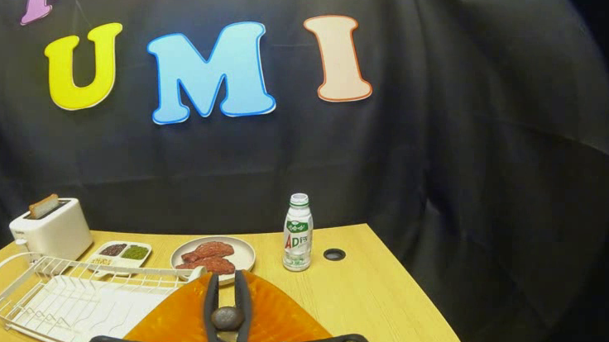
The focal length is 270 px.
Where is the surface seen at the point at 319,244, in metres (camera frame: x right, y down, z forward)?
(0.049, 0.225, 0.716)

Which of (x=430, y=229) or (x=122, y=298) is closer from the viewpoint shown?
(x=122, y=298)

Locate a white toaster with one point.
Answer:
(52,229)

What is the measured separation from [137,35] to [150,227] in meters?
0.707

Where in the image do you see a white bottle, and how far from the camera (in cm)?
(297,232), 54.5 cm

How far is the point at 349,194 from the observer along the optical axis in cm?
82.8

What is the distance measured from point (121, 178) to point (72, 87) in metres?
0.390

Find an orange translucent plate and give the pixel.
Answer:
(279,317)

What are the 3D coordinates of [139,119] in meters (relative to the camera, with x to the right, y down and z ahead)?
(-0.467, -0.175, 0.663)

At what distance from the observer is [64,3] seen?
0.477m

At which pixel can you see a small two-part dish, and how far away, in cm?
(120, 254), 55.5 cm

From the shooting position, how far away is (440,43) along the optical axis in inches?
26.31

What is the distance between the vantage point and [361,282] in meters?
0.529

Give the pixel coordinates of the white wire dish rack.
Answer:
(72, 301)

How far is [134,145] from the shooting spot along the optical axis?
677 mm

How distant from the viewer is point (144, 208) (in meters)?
0.727

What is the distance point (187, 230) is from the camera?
767 mm

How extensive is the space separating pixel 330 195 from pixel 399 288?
0.396 m

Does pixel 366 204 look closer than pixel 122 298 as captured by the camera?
No

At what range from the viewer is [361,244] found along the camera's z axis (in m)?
0.697

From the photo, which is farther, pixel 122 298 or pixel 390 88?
pixel 390 88

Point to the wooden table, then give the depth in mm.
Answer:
[378, 305], 451 mm

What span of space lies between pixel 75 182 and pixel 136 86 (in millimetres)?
426
